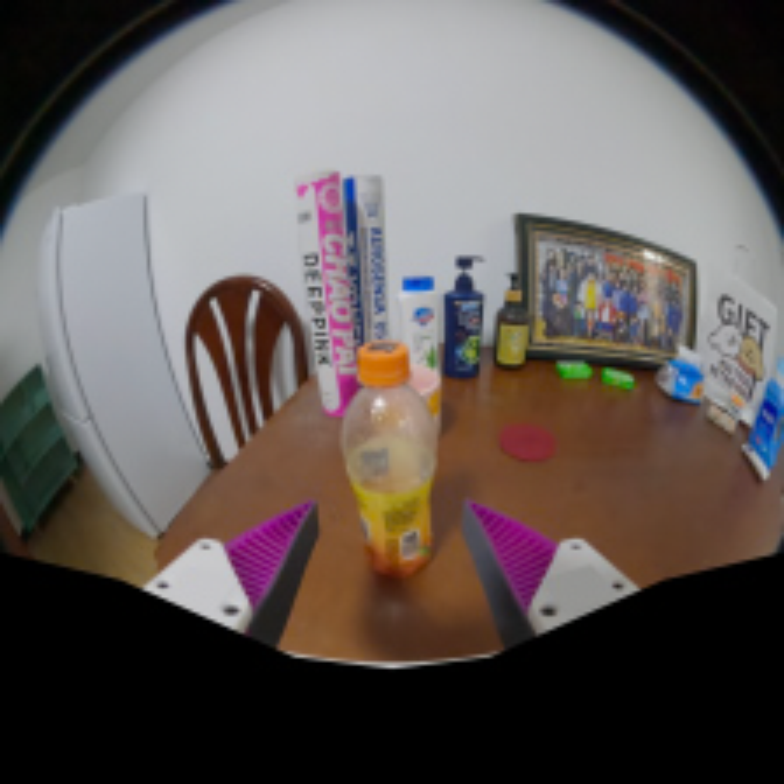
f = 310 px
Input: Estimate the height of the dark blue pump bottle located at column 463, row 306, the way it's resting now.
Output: 6.8 in
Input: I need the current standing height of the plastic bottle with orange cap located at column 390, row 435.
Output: 8.3 in
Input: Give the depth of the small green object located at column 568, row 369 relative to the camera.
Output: 23.4 in
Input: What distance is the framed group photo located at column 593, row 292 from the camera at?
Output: 23.8 in
